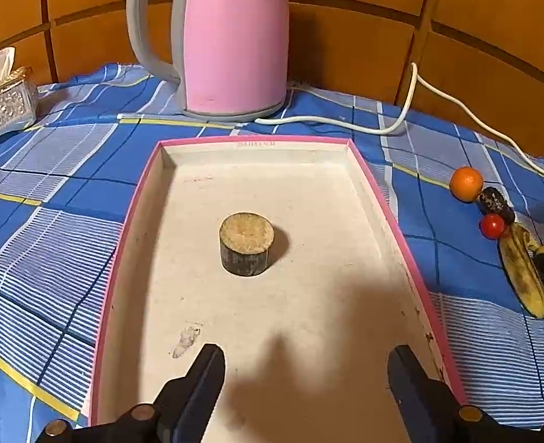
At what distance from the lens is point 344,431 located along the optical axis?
139mm

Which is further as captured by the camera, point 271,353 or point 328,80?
point 328,80

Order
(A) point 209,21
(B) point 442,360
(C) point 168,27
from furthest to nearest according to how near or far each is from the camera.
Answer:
(C) point 168,27
(A) point 209,21
(B) point 442,360

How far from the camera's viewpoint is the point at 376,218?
241 mm

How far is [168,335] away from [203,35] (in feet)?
0.98

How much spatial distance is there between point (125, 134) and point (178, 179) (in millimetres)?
139

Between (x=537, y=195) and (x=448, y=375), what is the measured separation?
38.8cm

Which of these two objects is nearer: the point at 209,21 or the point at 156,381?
the point at 156,381

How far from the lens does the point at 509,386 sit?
0.15 meters

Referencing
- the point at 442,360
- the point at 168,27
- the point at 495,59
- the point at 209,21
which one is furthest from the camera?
the point at 168,27

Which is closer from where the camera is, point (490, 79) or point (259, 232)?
point (259, 232)

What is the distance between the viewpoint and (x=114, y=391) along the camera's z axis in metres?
0.14

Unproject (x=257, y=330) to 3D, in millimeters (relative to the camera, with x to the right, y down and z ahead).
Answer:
(-10, 65, 183)

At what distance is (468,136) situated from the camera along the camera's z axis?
432mm

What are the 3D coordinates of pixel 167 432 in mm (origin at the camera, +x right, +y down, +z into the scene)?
(-27, 50, 63)

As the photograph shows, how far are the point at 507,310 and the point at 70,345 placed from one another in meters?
0.33

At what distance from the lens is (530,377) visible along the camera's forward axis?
15.7cm

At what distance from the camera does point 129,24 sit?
270mm

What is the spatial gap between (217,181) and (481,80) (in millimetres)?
474

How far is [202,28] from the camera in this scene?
0.29 m

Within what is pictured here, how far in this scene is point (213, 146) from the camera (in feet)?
0.97

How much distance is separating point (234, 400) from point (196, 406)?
8.7 centimetres

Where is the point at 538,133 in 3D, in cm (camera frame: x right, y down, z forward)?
(49.9, -19.4, 43.4)
